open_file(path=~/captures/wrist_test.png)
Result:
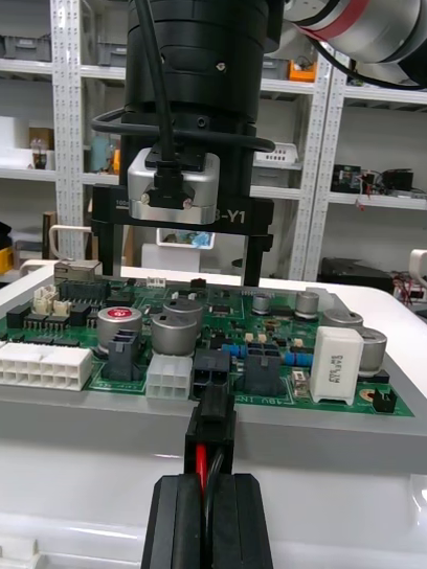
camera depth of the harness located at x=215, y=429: 0.114 meters
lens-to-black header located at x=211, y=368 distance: 0.145 meters
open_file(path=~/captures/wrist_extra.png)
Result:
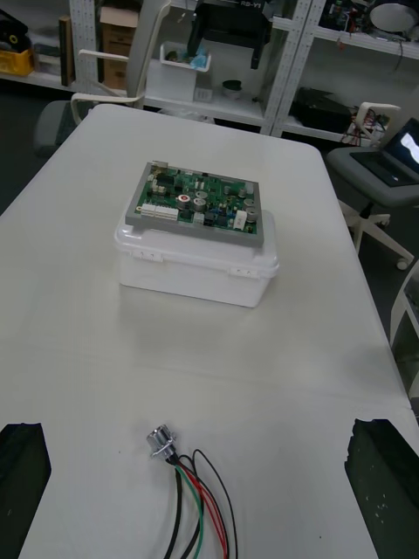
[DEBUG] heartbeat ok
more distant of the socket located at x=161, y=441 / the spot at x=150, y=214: The spot at x=150, y=214
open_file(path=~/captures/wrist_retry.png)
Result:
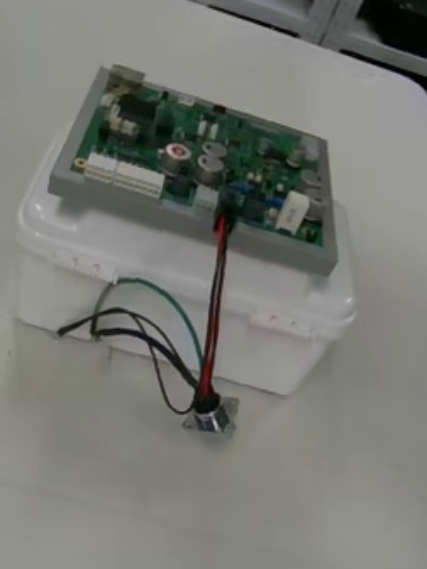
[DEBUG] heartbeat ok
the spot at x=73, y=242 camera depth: 0.454 meters
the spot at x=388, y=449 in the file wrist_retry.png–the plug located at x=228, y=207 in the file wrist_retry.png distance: 0.261 meters
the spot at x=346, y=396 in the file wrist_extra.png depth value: 0.508 meters
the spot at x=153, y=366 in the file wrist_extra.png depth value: 0.487 meters
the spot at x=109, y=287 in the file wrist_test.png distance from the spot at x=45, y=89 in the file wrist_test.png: 2.806 meters
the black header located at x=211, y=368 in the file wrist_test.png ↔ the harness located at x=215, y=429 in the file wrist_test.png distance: 0.032 meters
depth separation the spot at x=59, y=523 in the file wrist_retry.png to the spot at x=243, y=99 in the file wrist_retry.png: 0.524 meters
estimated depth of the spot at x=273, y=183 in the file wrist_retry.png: 0.499 meters
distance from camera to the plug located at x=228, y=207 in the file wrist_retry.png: 0.441 meters
